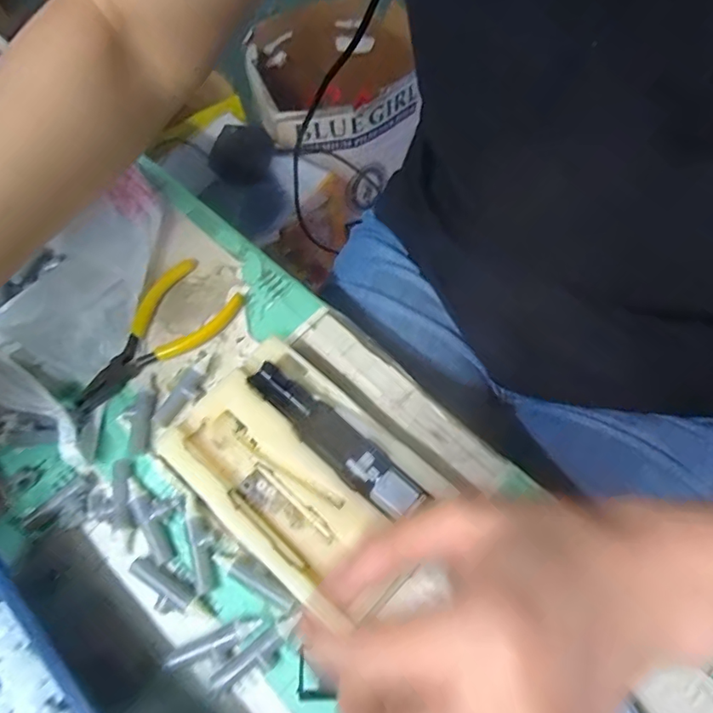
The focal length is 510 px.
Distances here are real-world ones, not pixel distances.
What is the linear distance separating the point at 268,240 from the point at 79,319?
0.408m

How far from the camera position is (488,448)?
286mm

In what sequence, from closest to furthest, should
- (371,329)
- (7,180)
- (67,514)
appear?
(7,180)
(67,514)
(371,329)

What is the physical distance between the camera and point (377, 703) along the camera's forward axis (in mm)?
136

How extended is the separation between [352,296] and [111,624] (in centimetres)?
25.4

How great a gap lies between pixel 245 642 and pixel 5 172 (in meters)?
0.246

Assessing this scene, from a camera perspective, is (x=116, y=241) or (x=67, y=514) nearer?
(x=67, y=514)

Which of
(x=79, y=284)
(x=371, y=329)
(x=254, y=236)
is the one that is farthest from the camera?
(x=254, y=236)

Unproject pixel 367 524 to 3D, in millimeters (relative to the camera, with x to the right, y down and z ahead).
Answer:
(5, 82, 248)

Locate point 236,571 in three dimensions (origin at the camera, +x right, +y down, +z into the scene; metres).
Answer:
(-0.060, 0.107, 0.253)

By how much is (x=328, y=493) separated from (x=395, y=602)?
0.359ft

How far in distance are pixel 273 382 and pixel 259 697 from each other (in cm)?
15.4

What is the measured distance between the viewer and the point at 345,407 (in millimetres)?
279

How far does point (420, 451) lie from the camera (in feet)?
0.932

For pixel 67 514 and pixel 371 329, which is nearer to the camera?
pixel 67 514

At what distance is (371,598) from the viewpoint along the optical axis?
15.6 cm

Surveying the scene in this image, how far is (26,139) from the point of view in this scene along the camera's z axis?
23.6 cm

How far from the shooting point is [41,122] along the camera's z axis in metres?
0.238

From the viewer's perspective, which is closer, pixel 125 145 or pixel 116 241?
pixel 125 145

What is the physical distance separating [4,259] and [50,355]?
70 millimetres

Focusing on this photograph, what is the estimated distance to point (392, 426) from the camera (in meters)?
0.291

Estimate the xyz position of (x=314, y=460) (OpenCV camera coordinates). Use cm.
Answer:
(-2.2, 5.4, 26.4)

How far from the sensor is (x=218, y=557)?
263 mm
